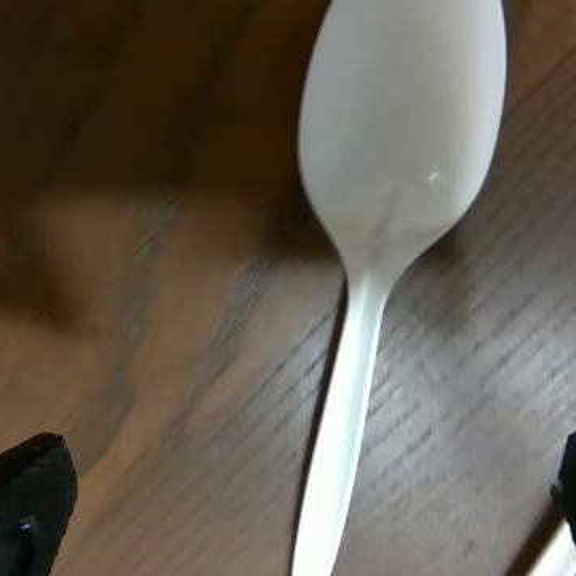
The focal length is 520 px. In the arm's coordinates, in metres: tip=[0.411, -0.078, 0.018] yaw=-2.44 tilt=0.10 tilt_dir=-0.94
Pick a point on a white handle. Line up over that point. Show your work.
White handle: at (341, 423)
Where the gripper would land: (306, 393)
Gap right in the picture ≈ 0.008 m
Gap up in the picture ≈ -0.007 m
Picture right, in the arm's axes = (cos(yaw), sin(yaw)) = (cos(-2.44), sin(-2.44)) = (-0.764, -0.645)
Picture up, in the arm's axes = (-sin(yaw), cos(yaw)) = (0.645, -0.764)
Move = gap right × picture right + gap up × picture up = 0.008 × (-0.764, -0.645) + (-0.007) × (0.645, -0.764) = (-0.011, 0.000) m
New position = tip + move = (0.411, -0.078) + (-0.011, 0.000) = (0.400, -0.078) m
Length of the move = √((-0.011)² + 0.000²) = 0.011 m
Already lined up (within 0.02 m)? 0.011 < 0.02, so yes
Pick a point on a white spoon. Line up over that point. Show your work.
White spoon: at (402, 101)
Where the gripper would land: (306, 393)
Gap right in the picture ≈ 0.018 m
Gap up in the picture ≈ 0.065 m
Picture right, in the arm's axes = (cos(yaw), sin(yaw)) = (cos(-2.44), sin(-2.44)) = (-0.764, -0.645)
Picture up, in the arm's axes = (-sin(yaw), cos(yaw)) = (0.645, -0.764)
Move = gap right × picture right + gap up × picture up = 0.018 × (-0.764, -0.645) + 0.065 × (0.645, -0.764) = (0.028, -0.061) m
New position = tip + move = (0.411, -0.078) + (0.028, -0.061) = (0.439, -0.139) m
Length of the move = √(0.028² + (-0.061)²) = 0.067 m
Already lined up (within 0.02 m)? 0.067 ≥ 0.02, so no
